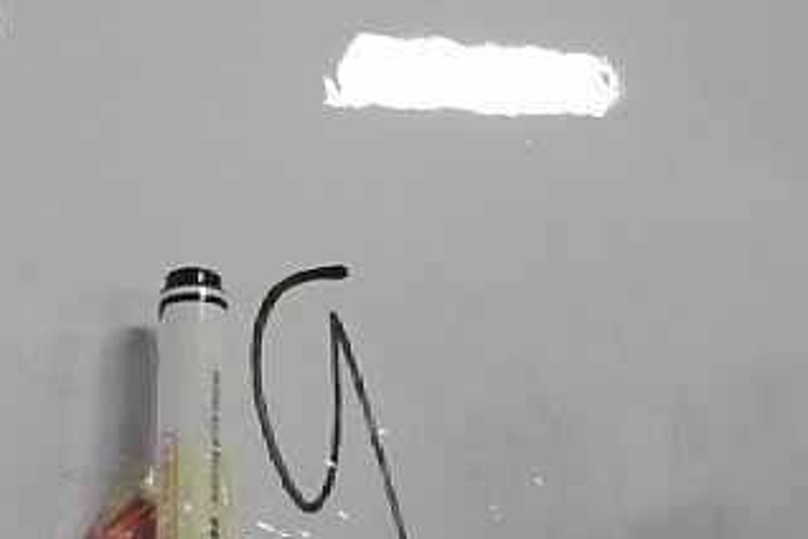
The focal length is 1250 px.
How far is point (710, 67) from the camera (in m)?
0.500
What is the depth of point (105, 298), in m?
0.292
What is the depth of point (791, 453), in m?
0.480
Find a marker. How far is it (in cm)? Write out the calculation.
Pixel: (191, 476)
Edge pixels: (156, 485), (224, 485)
Apparent size = 224 - 156 = 68 px
Physical size ~ 1.5 cm
Distance = focal length * physical size / apparent size = 1250 * 1.5 / 68 = 27.6 cm
